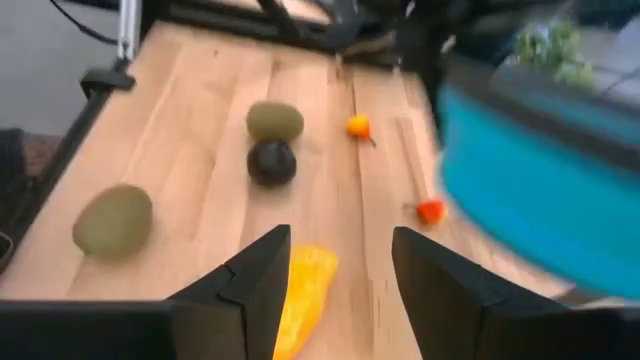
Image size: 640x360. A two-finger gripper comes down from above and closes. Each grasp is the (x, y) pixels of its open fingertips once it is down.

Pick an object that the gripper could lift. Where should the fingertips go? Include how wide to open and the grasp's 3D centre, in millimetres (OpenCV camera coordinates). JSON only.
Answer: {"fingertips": [[417, 197], [441, 232]], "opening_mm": 52, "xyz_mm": [139, 40, 406]}

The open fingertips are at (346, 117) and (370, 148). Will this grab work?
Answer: Yes

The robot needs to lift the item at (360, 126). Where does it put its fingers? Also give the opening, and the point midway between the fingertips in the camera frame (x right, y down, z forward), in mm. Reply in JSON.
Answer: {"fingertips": [[334, 135], [375, 127]], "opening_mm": 70, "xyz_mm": [55, -73, 467]}

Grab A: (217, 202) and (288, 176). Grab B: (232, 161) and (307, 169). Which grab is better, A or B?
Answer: B

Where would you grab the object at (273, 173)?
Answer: [[238, 162], [302, 172]]

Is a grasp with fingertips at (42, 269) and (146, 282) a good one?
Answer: No

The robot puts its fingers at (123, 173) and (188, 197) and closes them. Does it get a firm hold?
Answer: No

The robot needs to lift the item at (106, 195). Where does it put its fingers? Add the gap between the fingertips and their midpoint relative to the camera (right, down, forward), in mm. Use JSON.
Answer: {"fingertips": [[76, 213], [151, 255]], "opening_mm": 85, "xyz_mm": [-192, 49, 303]}

